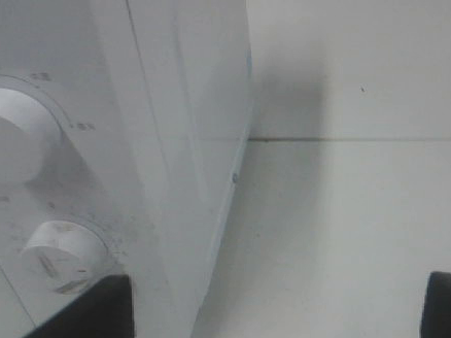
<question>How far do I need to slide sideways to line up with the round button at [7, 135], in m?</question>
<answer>0.102 meters left.</answer>
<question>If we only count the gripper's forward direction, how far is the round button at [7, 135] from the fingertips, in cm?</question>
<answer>9.4 centimeters.</answer>
